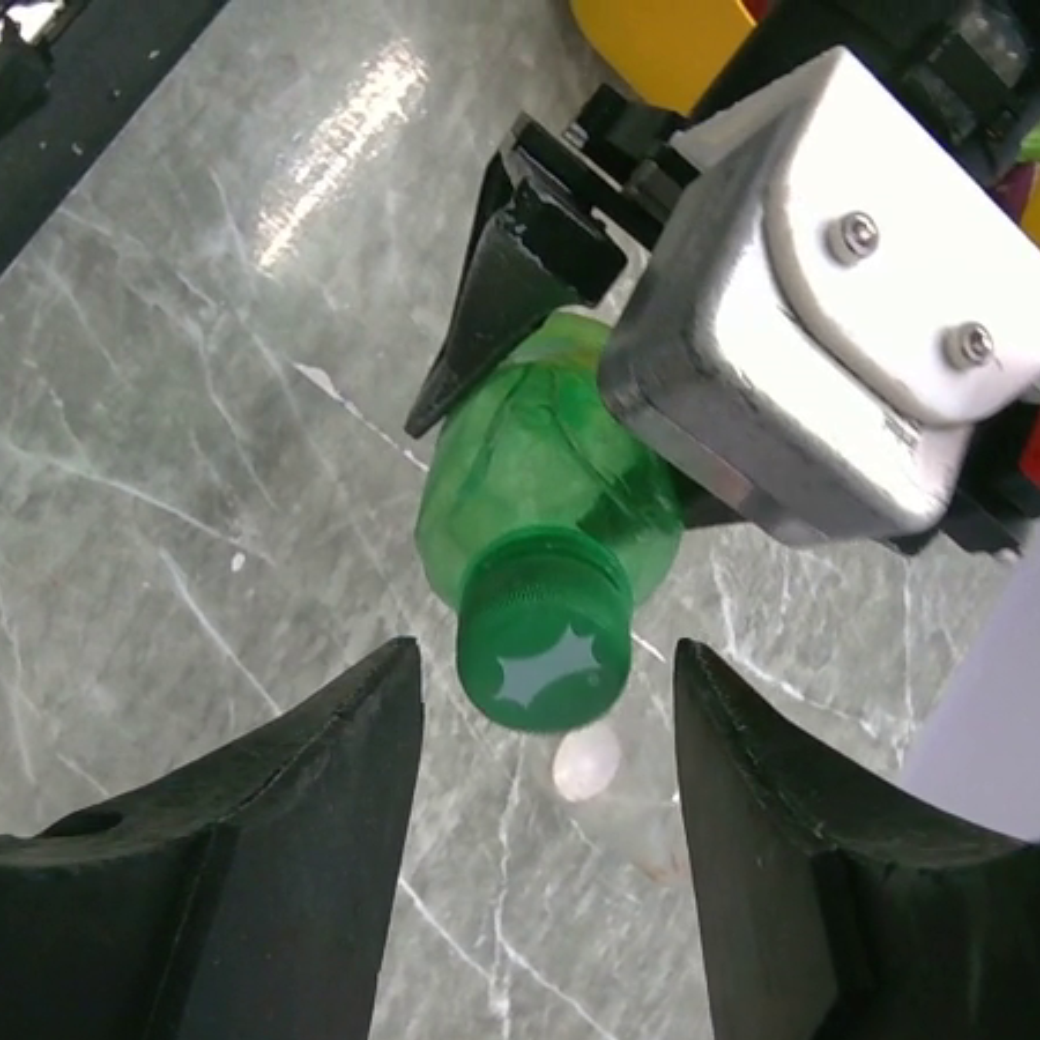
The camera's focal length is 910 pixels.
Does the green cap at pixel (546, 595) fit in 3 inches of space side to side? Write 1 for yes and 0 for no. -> 1
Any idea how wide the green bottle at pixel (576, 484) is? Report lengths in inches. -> 2.4
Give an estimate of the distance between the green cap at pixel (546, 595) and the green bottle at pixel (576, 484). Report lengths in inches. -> 1.9
